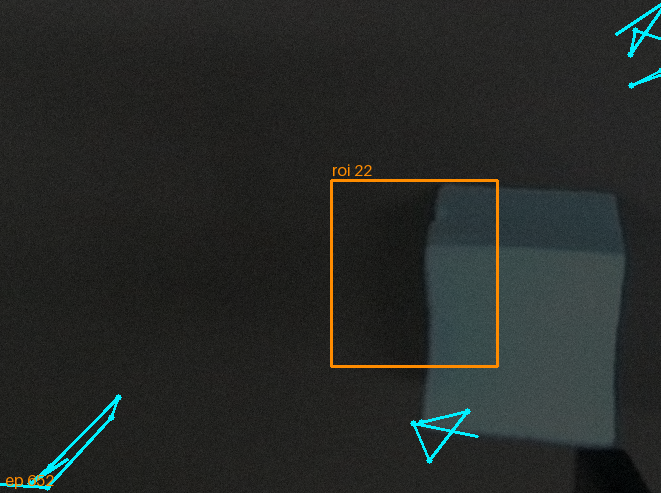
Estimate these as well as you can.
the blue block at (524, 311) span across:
6 cm
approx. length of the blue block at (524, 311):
8 cm
